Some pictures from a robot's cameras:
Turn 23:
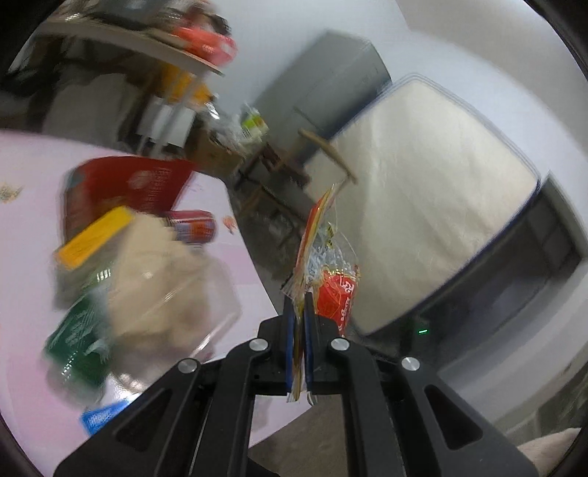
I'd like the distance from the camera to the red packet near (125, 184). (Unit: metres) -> ~0.24 meters
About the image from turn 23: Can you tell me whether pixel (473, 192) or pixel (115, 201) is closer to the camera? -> pixel (115, 201)
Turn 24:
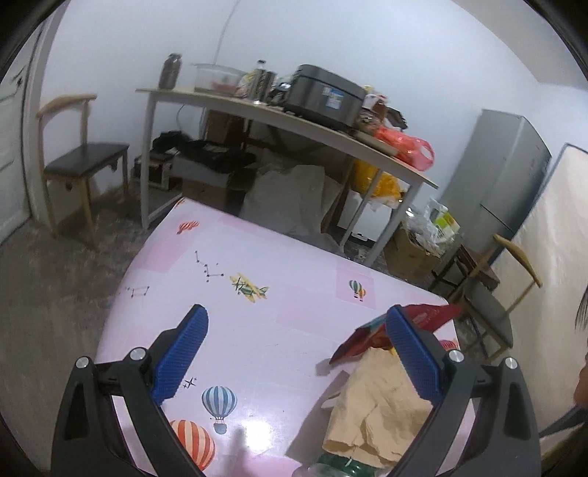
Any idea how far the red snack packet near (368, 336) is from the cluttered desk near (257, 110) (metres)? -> ~0.72 meters
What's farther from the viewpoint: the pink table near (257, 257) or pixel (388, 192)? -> pixel (388, 192)
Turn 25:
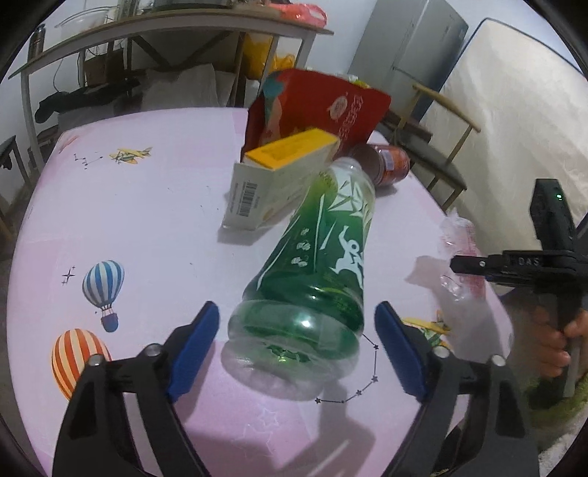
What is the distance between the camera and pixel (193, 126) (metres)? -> ~0.30 meters
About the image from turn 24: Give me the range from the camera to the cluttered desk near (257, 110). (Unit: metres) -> ~0.65 meters
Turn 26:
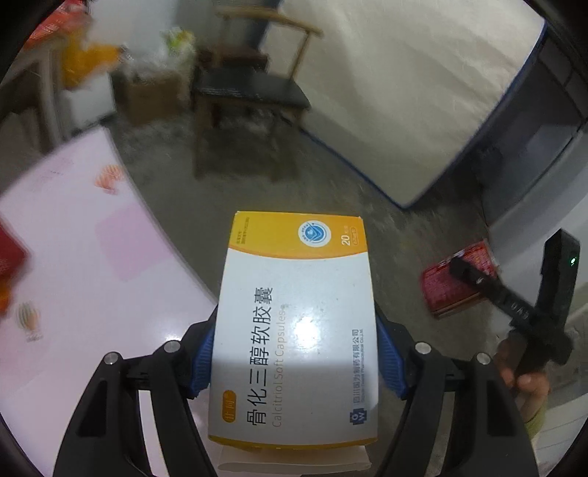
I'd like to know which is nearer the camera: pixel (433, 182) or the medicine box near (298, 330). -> the medicine box near (298, 330)
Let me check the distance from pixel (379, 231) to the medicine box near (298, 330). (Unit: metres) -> ~1.06 meters
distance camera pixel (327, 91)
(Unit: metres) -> ~1.06 meters
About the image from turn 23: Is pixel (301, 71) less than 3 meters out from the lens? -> yes
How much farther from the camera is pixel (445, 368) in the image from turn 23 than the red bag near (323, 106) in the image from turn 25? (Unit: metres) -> 1.76 meters
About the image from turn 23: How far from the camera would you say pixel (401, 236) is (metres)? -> ~1.42 meters
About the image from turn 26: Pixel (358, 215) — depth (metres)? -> ~1.06 meters
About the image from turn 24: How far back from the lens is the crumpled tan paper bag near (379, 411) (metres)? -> ~0.18 meters
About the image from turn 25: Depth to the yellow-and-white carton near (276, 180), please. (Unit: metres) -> ~0.16 meters
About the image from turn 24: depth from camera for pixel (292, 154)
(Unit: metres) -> ~1.57 meters
